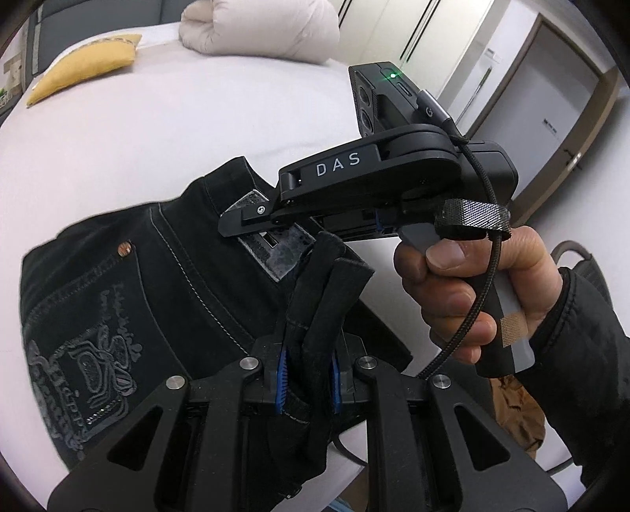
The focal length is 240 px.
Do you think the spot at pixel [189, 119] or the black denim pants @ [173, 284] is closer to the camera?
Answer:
black denim pants @ [173, 284]
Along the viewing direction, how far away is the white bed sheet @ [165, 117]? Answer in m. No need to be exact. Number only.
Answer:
0.31
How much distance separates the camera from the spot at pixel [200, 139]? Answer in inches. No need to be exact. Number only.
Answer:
12
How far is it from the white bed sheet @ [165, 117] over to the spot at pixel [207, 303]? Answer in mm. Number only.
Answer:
357
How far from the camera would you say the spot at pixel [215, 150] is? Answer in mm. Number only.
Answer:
290
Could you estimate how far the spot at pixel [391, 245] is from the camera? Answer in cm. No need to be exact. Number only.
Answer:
29
